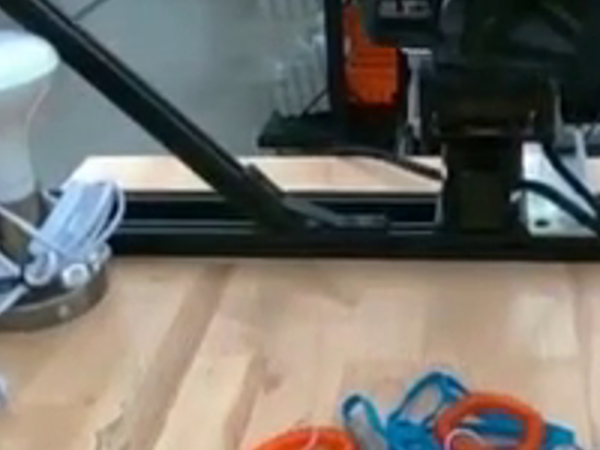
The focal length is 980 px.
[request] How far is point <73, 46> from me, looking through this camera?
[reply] Roughly 26.0 inches from the viewpoint.
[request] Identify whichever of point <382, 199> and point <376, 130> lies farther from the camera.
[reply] Point <376, 130> is deeper.
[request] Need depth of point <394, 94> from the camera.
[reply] The camera is 104.3 inches from point <394, 94>.
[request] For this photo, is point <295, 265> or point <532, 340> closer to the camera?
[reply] It looks like point <532, 340> is nearer.
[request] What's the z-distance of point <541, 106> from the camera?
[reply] Looks like 25.4 inches.
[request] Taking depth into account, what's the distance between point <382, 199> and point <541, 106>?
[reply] The distance is about 5.8 inches.
